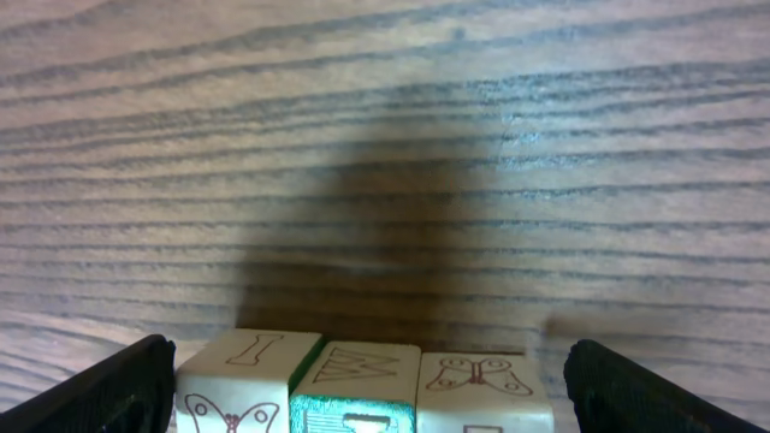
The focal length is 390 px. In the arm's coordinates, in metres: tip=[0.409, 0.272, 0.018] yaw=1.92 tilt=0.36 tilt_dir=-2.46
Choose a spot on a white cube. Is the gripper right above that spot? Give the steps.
White cube: at (354, 396)
Going straight down, the gripper lands at: (380, 358)
Offset right in the picture ≈ -0.004 m
Offset up in the picture ≈ -0.005 m
Picture right, in the arm's axes = (cos(yaw), sin(yaw)) = (cos(1.92), sin(1.92)) = (-0.342, 0.940)
Picture up, in the arm's axes = (-sin(yaw), cos(yaw)) = (-0.940, -0.342)
Move = offset right * picture right + offset up * picture up = -0.004 * (-0.342, 0.940) + (-0.005) * (-0.940, -0.342) = (0.006, -0.002) m
Target = tip + move = (0.409, 0.272) + (0.006, -0.002) = (0.415, 0.270) m
Length of the move = sqrt(0.006^2 + (-0.002)^2) = 0.006 m
Lined up (within 0.02 m)? 0.006 < 0.02, so yes
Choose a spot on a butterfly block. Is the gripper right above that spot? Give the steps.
Butterfly block: at (479, 390)
Going straight down, the gripper lands at: (380, 358)
Offset right in the picture ≈ 0.023 m
Offset up in the picture ≈ -0.004 m
Picture right, in the arm's axes = (cos(yaw), sin(yaw)) = (cos(1.92), sin(1.92)) = (-0.342, 0.940)
Picture up, in the arm's axes = (-sin(yaw), cos(yaw)) = (-0.940, -0.342)
Move = offset right * picture right + offset up * picture up = 0.023 * (-0.342, 0.940) + (-0.004) * (-0.940, -0.342) = (-0.004, 0.023) m
Target = tip + move = (0.409, 0.272) + (-0.004, 0.023) = (0.405, 0.295) m
Length of the move = sqrt((-0.004)^2 + 0.023^2) = 0.023 m
Lined up (within 0.02 m)? 0.023 >= 0.02, so no
